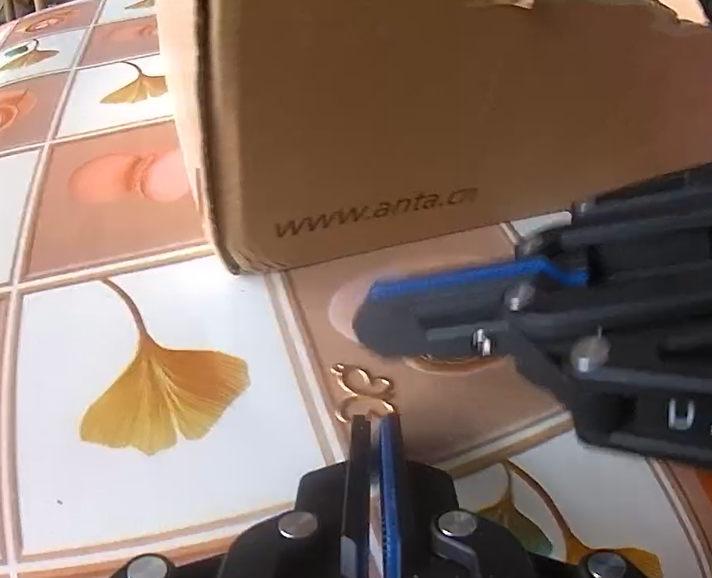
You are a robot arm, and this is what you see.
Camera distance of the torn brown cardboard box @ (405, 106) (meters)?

It's roughly 0.125 meters from the lens.

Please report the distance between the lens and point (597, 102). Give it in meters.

Around 0.154 meters.

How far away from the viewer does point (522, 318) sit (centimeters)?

Depth: 8.3 centimeters.

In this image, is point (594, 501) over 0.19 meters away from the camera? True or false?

false

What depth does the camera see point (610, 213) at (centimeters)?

The camera is 11.6 centimeters from point (610, 213).

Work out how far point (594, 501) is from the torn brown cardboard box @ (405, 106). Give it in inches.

About 5.0 inches apart.

